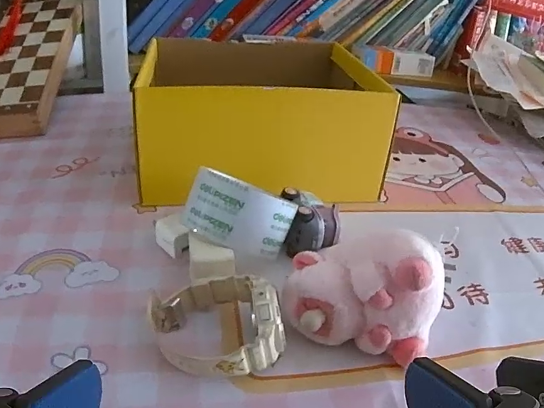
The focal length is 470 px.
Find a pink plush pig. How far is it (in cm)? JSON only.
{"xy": [364, 297], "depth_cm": 27.8}
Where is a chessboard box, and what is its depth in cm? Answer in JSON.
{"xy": [21, 66], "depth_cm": 56.1}
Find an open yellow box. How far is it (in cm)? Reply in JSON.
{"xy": [262, 129], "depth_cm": 40.2}
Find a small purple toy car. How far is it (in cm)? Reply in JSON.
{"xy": [312, 224], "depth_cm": 36.8}
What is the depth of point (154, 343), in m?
0.306
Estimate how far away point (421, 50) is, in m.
0.786
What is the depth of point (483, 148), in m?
0.625
